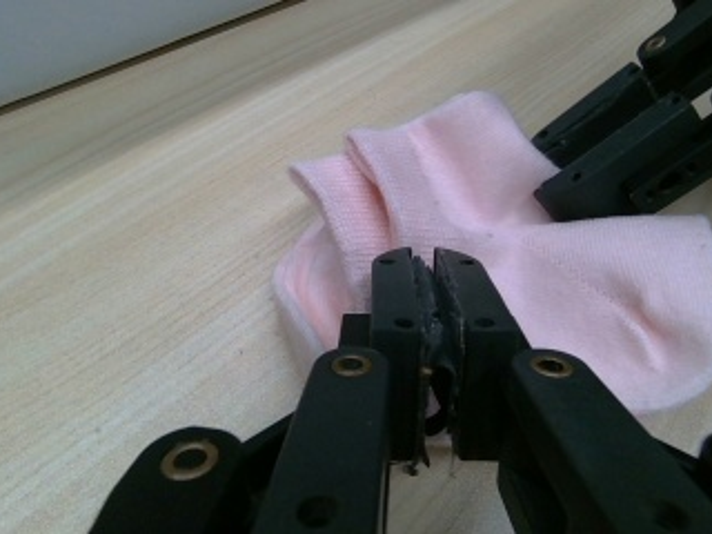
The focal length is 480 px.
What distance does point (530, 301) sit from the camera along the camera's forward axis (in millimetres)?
108

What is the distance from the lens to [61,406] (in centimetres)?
11.2

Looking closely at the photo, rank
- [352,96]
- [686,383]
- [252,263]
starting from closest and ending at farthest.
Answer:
[686,383] < [252,263] < [352,96]

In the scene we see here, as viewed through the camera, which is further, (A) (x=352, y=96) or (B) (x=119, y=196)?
(A) (x=352, y=96)

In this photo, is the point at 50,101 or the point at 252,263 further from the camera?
the point at 50,101

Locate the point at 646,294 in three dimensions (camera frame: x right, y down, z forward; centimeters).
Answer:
(5.9, 0.6, 9.4)

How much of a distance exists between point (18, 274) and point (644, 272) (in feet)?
0.501

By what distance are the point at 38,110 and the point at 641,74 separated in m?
0.190

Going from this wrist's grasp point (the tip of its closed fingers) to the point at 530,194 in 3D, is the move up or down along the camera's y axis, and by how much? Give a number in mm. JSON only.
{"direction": "up", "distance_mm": 26}

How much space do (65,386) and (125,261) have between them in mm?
36

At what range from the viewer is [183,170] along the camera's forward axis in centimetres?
15.6

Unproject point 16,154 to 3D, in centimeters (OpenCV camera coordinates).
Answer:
(-10.7, -3.6, 15.8)

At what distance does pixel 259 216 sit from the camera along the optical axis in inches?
5.73

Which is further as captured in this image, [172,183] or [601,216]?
[172,183]

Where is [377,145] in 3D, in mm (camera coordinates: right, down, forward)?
(5, -28, 110)

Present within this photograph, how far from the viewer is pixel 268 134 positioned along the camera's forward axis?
0.546 ft

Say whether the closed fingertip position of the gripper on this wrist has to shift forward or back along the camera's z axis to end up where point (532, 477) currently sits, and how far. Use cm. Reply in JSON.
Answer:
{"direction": "back", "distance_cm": 5.4}

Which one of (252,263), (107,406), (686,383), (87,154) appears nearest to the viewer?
(686,383)

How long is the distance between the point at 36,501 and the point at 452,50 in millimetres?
200

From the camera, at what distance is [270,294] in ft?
0.423

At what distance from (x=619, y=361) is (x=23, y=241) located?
155 mm

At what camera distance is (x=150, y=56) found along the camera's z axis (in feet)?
0.624

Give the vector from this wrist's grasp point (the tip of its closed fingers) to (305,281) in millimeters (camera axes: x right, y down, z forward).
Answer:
(-28, -4, 9)

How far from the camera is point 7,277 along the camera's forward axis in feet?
0.432

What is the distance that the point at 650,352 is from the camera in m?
0.095

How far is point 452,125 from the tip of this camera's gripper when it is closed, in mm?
46

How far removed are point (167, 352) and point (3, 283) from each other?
0.165 feet
